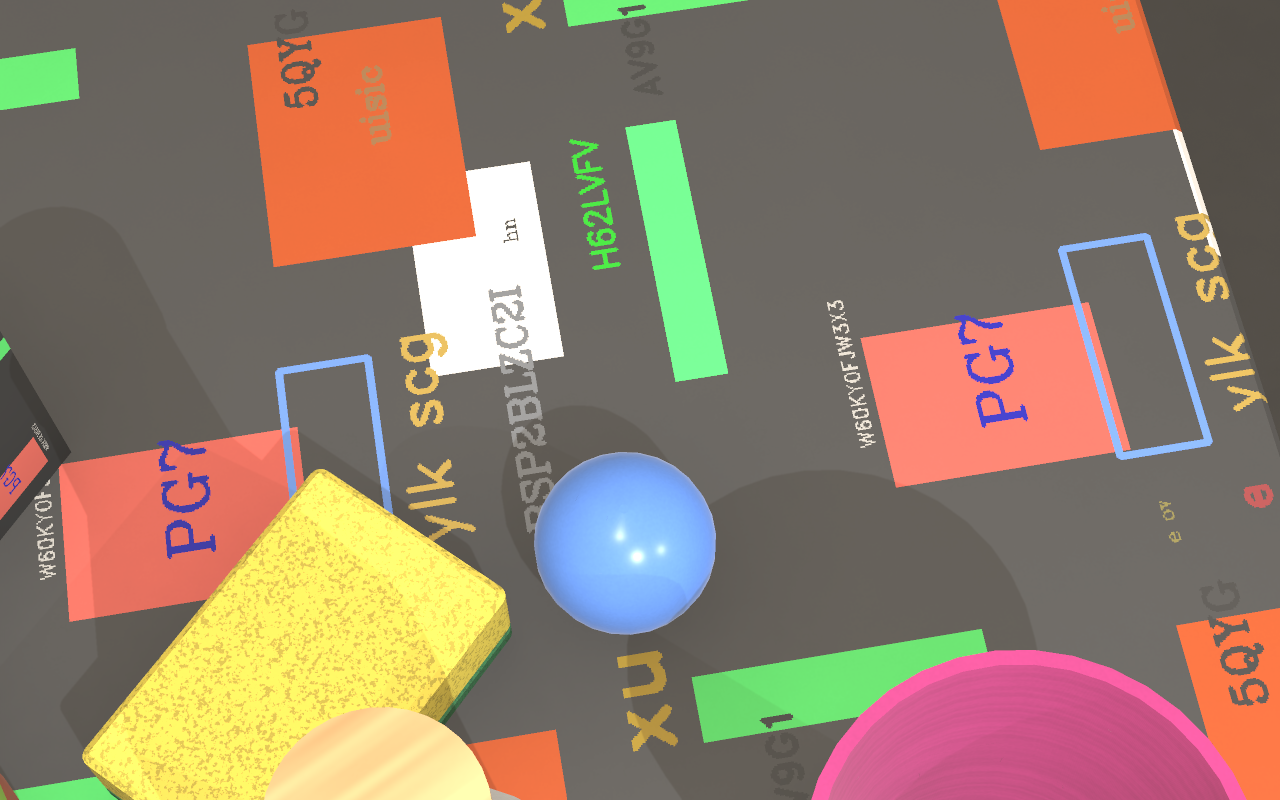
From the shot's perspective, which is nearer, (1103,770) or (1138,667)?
(1103,770)

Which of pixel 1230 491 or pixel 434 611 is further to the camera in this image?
pixel 1230 491

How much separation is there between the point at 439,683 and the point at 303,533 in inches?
1.91

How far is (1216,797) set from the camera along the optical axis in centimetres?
43.1

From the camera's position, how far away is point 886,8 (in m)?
0.620

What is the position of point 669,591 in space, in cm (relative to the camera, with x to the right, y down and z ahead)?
(0.7, 4.4, 51.6)

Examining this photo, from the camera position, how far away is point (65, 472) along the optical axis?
0.564m

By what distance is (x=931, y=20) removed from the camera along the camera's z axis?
0.619 meters

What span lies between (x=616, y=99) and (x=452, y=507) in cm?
12.5

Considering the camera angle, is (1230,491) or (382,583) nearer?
(382,583)

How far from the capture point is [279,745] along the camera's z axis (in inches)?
19.85

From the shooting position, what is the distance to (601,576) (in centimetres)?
51.2

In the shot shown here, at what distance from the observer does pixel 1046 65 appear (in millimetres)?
612

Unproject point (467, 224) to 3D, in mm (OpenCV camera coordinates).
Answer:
(-45, -46, 593)

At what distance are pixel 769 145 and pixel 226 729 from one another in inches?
8.39

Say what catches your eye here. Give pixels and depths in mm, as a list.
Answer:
- ball [625, 543]: 511 mm

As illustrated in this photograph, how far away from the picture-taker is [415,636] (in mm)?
515

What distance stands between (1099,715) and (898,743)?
0.040m
